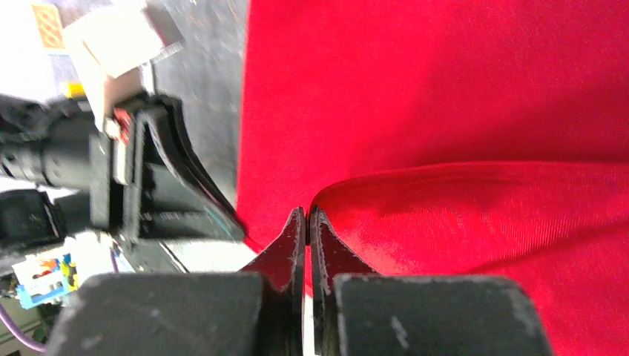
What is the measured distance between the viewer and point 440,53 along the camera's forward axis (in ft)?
0.46

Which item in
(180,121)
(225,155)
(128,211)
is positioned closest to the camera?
(128,211)

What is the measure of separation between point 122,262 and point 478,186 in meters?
0.58

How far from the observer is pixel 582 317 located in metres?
0.13

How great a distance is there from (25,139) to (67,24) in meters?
0.36

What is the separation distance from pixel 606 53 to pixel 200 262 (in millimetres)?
357

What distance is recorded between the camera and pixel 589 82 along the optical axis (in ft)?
0.37

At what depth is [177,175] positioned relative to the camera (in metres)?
0.22

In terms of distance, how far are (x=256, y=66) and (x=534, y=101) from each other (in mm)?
151

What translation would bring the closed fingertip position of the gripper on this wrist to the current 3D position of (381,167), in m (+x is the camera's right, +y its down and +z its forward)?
(0.039, -0.023, 0.024)

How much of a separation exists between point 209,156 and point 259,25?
134 millimetres

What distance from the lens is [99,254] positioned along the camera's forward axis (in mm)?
645

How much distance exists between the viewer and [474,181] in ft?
0.47

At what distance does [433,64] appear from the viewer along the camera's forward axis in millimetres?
144

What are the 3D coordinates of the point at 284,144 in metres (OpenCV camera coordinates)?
(-0.019, -0.023, 0.210)

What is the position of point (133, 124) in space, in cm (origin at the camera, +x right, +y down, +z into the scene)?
(-11.1, -3.4, 19.8)

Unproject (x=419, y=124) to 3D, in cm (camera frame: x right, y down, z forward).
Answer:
(5.1, -2.6, 15.5)

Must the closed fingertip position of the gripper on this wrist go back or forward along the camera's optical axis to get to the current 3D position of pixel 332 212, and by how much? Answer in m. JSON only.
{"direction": "forward", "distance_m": 0.022}

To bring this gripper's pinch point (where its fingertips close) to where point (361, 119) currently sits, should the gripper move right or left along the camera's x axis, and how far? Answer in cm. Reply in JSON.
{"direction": "right", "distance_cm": 2.8}

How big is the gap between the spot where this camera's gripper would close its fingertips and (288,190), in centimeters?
7.3

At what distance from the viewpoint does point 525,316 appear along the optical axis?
3.2 cm

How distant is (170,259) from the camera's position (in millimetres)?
402

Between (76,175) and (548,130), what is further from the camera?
(76,175)

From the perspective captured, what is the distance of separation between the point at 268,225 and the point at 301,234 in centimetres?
13.4

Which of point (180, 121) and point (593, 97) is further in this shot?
point (180, 121)

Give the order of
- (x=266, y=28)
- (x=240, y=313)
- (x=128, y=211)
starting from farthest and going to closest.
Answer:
(x=128, y=211)
(x=266, y=28)
(x=240, y=313)

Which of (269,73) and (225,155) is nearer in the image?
(269,73)
